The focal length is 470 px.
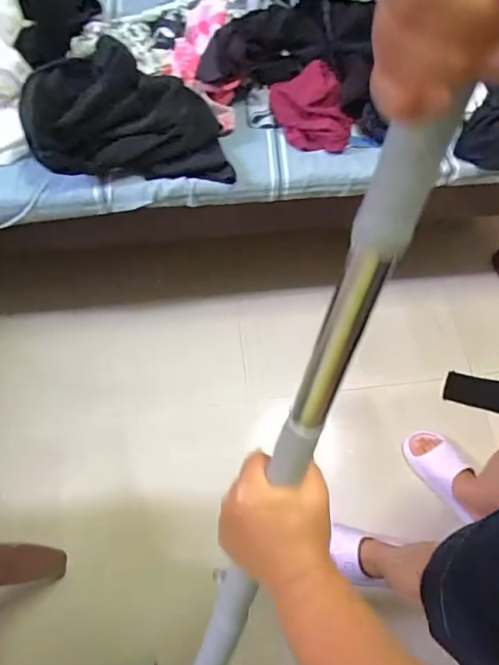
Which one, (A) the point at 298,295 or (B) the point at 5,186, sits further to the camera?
(A) the point at 298,295

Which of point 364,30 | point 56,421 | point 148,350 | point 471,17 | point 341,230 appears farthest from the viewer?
point 148,350

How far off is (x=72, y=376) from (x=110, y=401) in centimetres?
11.5

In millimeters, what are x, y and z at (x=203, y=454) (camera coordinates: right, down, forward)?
(-120, 319, 1220)

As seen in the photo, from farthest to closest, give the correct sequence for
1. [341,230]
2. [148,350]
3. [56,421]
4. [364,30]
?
[148,350]
[56,421]
[341,230]
[364,30]

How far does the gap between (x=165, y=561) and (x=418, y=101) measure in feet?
3.779

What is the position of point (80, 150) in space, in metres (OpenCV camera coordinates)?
(-0.291, -0.312, 0.806)

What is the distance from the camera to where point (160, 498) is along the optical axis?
1.157m

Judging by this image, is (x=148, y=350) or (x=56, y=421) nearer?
(x=56, y=421)

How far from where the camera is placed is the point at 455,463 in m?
1.053

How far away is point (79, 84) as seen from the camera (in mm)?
774

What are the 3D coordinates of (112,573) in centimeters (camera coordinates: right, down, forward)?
(-31.8, 55.7, 107.9)

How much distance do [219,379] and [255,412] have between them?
0.432 feet

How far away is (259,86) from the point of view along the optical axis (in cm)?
89.3

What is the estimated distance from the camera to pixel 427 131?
0.195 m

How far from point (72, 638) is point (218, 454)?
0.501m

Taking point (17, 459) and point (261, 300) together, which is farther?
point (261, 300)

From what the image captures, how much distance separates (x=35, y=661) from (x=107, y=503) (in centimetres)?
32.7

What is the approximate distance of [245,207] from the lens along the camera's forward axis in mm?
936

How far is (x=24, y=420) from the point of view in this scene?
1.117m

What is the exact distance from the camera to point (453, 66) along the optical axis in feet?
0.579

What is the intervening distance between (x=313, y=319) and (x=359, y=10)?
0.710 meters

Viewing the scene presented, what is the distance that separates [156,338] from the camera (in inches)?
49.99
